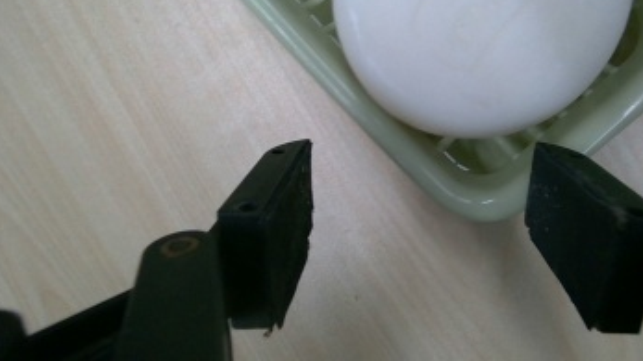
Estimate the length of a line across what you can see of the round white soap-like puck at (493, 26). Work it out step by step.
Actual size ≈ 6.0 cm
Opposite edges: (338, 26), (623, 26)
Size in the image = 623 − 338 = 285 px
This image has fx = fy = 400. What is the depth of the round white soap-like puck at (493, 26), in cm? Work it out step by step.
Distance = focal length × actual size ÷ size in the image = 400 × 6.0 ÷ 285 = 8.4 cm
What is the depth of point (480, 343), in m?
0.147
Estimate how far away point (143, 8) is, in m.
0.148
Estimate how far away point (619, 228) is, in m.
0.065
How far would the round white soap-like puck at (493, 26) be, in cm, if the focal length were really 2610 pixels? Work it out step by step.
Distance = focal length × actual size ÷ size in the image = 2610 × 6.0 ÷ 285 = 54.9 cm
